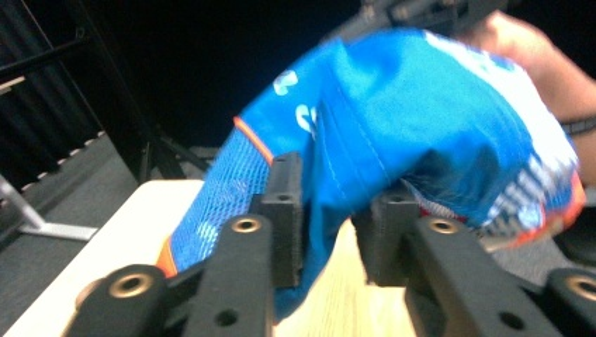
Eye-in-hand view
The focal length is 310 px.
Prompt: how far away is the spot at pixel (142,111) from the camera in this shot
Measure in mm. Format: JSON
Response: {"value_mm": 1347}

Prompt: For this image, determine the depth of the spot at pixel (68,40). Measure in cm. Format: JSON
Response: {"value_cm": 119}

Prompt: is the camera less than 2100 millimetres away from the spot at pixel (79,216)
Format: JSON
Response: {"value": true}

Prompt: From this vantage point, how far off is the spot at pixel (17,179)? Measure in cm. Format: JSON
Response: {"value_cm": 183}

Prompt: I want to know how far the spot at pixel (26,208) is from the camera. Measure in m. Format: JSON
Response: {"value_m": 1.45}

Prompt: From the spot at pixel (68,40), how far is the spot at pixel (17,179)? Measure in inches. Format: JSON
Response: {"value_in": 46}

